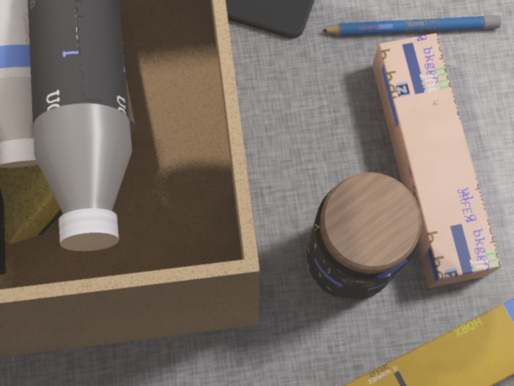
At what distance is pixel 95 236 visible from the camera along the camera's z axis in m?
0.426

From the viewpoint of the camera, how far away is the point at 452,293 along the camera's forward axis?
609 millimetres

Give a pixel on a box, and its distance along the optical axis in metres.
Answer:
(434, 160), 0.596 metres

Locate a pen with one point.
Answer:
[415, 26]

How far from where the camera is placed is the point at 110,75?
449mm

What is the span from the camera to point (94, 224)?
0.422 m

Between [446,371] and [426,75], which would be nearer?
[446,371]

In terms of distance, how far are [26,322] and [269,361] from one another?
0.665 ft

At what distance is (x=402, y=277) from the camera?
61.3 centimetres

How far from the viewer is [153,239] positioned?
61.7cm

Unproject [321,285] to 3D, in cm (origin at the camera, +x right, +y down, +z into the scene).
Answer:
(4.6, 6.7, 59.7)

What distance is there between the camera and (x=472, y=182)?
591 millimetres

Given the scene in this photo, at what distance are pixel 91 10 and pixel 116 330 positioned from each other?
20.5cm

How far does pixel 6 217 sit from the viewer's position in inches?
22.33

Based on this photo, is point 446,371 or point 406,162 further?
point 406,162

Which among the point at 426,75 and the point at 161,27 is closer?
the point at 426,75

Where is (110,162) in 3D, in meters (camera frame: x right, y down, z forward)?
(-0.077, -0.016, 0.435)

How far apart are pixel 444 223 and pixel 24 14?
1.020 feet

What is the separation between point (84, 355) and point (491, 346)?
28.4cm
